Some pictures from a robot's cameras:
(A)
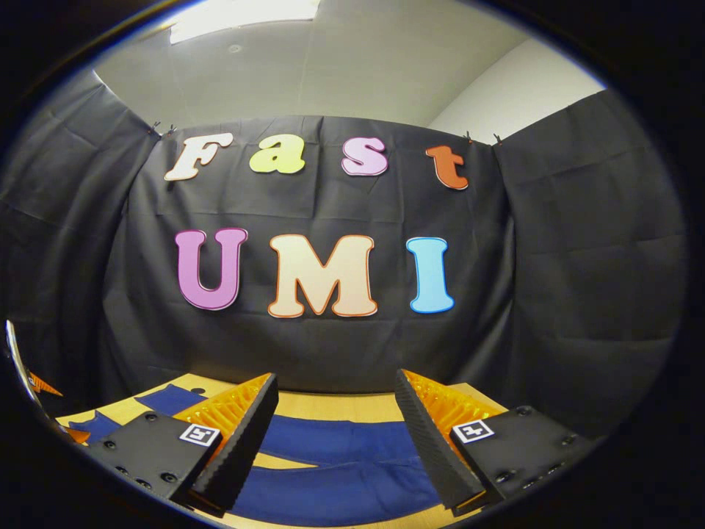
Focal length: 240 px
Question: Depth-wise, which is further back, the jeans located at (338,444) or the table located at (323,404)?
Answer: table

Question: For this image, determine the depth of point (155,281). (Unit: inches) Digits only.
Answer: 25.5

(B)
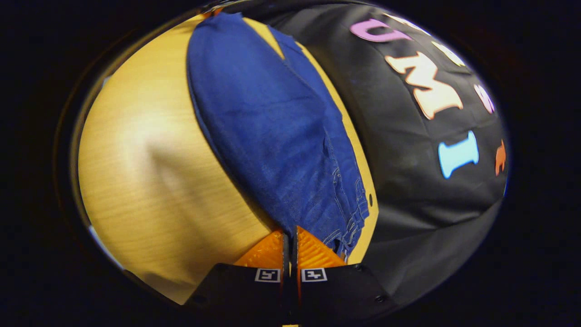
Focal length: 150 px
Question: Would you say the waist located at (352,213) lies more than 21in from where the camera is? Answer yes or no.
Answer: No

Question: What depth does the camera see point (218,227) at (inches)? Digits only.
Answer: 3.6

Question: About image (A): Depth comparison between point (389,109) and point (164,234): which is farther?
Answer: point (389,109)

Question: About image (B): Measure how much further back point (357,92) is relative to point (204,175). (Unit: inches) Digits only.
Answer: 16.6

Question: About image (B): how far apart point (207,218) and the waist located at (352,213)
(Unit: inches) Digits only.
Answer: 9.7

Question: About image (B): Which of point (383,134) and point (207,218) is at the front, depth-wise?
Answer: point (207,218)

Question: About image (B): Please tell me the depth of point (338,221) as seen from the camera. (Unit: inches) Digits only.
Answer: 7.9

